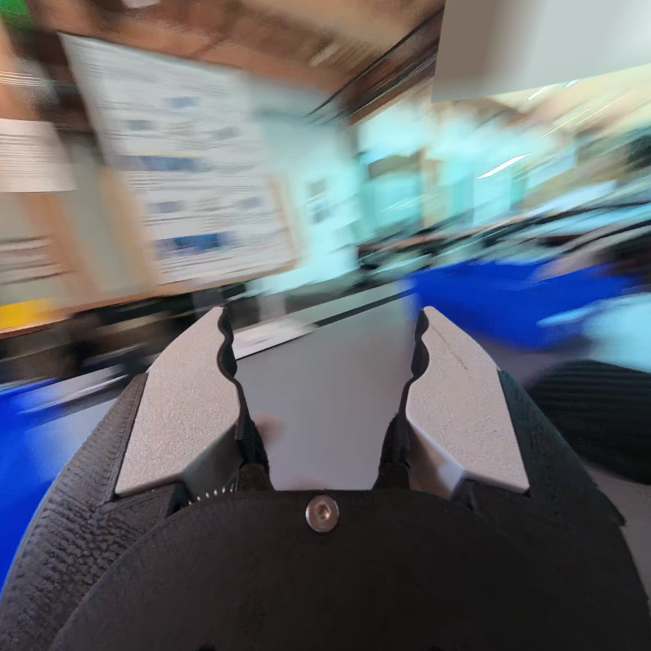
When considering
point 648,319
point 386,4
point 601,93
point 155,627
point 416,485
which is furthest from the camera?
point 601,93

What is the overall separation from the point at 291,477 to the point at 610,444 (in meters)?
0.265

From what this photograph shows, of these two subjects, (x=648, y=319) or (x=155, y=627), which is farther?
(x=648, y=319)

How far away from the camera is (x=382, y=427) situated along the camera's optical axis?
29.8 centimetres

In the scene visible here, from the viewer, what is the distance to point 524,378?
1.134ft

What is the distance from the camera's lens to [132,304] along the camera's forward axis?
1.565 m

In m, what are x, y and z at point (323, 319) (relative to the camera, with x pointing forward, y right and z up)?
(0.704, -0.006, 0.014)

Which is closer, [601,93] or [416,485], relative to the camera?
[416,485]

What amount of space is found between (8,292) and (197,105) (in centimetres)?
268.6

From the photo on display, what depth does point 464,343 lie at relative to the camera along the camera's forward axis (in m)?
0.097

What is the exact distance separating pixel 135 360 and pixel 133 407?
51.4 cm

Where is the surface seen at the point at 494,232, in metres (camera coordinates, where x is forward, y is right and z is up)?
(3.976, 2.455, 1.350)

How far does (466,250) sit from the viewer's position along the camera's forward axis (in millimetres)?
4489

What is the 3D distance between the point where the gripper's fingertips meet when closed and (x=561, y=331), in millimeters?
413

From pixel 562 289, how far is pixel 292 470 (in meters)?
0.410

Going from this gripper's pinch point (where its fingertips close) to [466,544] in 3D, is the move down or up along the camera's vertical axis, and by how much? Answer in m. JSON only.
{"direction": "down", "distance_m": 0.046}

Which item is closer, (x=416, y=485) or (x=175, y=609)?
(x=175, y=609)

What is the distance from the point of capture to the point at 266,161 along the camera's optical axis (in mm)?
605

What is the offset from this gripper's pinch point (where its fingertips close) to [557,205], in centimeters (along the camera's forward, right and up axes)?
(463.1, 405.7, 208.5)

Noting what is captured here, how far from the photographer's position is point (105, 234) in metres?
4.694

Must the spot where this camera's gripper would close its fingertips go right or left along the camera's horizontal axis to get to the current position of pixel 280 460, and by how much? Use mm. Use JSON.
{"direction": "left", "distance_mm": 45}

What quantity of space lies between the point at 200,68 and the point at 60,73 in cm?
465.4

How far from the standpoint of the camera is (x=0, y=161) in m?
1.819

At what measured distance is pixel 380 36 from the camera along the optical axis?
366.8 cm

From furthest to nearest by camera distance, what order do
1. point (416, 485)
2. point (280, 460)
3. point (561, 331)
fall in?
1. point (561, 331)
2. point (280, 460)
3. point (416, 485)

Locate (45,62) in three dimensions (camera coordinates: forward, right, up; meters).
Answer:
(3.107, -3.184, 2.991)

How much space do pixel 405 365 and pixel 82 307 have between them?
1.648m
